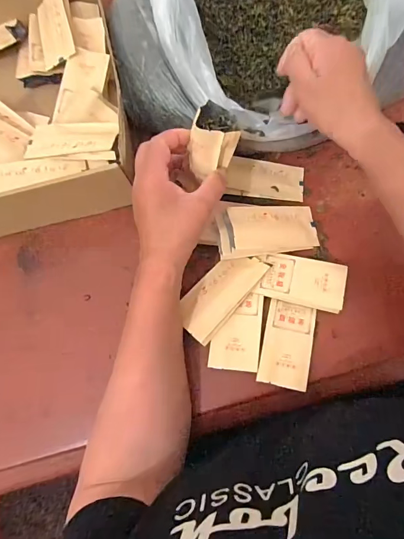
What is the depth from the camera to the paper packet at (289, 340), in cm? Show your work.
Opposite edges: (295, 304), (280, 387)
True size across the line of sight ≈ 9.0 cm
Apparent size = √((295 − 280)² + (387 − 304)²) = 84 px
Focal length ≈ 360 px
Distance = focal length × true size / apparent size = 360 × 9.0 / 84 = 38.6 cm
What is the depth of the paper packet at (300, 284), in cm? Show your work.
Opposite edges: (257, 257), (347, 275)
True size across the line of sight ≈ 10.1 cm
Apparent size = √((347 − 257)² + (275 − 257)²) = 92 px
Distance = focal length × true size / apparent size = 360 × 10.1 / 92 = 39.5 cm
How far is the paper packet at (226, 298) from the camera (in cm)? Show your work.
Opposite edges: (253, 257), (189, 334)
True size across the line of sight ≈ 11.0 cm
Apparent size = √((253 − 189)² + (334 − 257)²) = 100 px
Distance = focal length × true size / apparent size = 360 × 11.0 / 100 = 39.6 cm
